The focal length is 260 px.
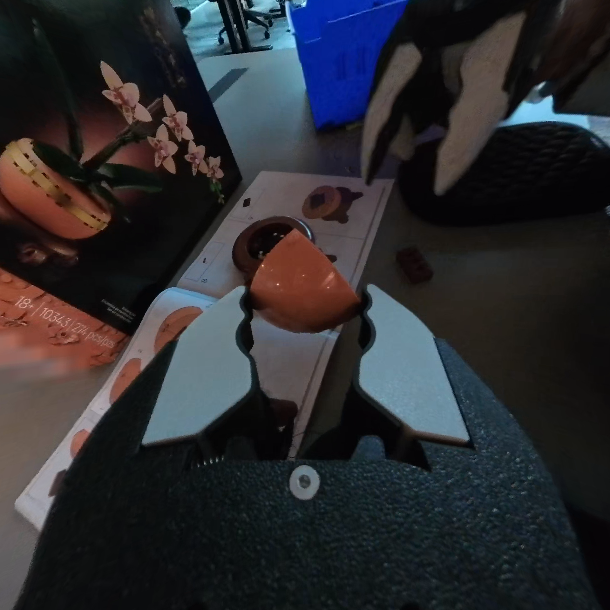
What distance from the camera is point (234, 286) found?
25.1 cm

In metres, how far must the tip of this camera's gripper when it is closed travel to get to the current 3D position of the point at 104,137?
0.189

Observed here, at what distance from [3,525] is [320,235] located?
328 mm

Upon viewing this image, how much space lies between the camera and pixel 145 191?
0.731ft

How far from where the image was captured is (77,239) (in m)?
0.185

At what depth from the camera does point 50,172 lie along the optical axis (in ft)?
0.536

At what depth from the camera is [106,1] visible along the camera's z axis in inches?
6.70

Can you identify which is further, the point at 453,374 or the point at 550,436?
the point at 550,436

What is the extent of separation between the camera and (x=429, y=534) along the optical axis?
0.043 meters

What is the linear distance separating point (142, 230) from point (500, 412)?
0.272 m

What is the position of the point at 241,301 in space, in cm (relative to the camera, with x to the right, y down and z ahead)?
(-2.8, -0.2, 11.3)

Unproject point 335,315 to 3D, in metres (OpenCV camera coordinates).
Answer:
(0.014, 0.005, 0.115)

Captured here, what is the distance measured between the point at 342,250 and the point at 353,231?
0.088 feet

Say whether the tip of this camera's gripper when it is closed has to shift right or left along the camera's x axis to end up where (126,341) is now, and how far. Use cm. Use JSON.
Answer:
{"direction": "left", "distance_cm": 16.6}

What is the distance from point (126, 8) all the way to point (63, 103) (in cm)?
8.8

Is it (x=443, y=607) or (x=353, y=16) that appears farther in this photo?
(x=353, y=16)

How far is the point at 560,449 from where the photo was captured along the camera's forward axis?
14.7 cm

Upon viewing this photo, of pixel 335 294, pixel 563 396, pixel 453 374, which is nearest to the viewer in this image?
pixel 453 374

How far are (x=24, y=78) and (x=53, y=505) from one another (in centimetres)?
22.1

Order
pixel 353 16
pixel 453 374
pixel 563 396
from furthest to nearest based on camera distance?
pixel 353 16 → pixel 563 396 → pixel 453 374

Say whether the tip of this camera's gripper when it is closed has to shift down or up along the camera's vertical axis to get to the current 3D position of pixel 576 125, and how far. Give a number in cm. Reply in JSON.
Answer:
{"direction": "up", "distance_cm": 16.9}

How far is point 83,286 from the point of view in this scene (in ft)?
0.641

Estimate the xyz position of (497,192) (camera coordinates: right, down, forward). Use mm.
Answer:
(171, -100, 228)

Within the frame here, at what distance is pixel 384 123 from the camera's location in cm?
18.1

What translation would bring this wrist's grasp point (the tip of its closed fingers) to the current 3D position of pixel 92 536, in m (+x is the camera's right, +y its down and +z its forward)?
(-0.039, 0.051, -0.098)

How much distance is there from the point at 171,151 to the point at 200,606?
0.293 m

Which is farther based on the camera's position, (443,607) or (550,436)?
(550,436)
